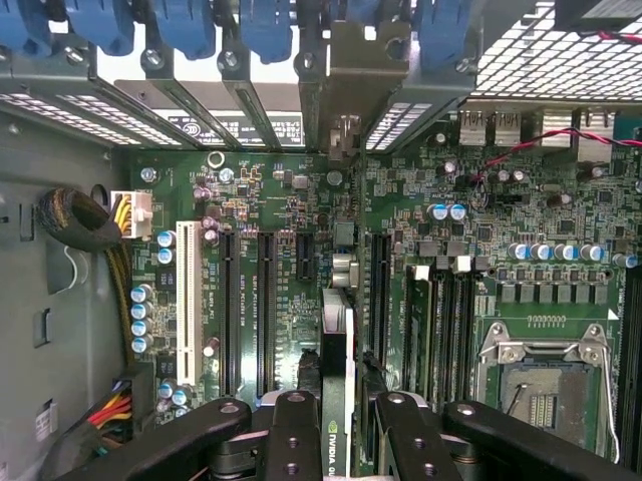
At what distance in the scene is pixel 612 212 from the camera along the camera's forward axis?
21.6 centimetres

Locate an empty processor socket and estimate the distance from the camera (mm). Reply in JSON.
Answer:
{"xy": [547, 386], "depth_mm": 220}

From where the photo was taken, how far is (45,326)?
0.519 ft

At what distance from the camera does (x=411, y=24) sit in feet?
0.31

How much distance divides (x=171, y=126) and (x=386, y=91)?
0.312ft

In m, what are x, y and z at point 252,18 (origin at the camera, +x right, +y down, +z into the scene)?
(-0.015, -0.052, 0.089)

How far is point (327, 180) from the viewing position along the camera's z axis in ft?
0.70

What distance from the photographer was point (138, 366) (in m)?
0.21

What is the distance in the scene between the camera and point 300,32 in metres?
0.10

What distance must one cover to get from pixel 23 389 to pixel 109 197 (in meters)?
0.10

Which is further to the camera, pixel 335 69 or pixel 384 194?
pixel 384 194

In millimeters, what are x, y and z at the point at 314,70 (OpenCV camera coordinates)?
(-2, -46, 104)

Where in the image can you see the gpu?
[338, 336]

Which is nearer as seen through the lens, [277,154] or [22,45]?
[22,45]

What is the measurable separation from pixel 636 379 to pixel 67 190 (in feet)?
0.99

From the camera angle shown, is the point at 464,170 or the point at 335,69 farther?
the point at 464,170

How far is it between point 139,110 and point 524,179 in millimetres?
191

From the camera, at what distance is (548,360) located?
0.22 m

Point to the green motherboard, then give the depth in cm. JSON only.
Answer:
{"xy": [271, 189], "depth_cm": 21.3}

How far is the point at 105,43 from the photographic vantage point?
9.5cm
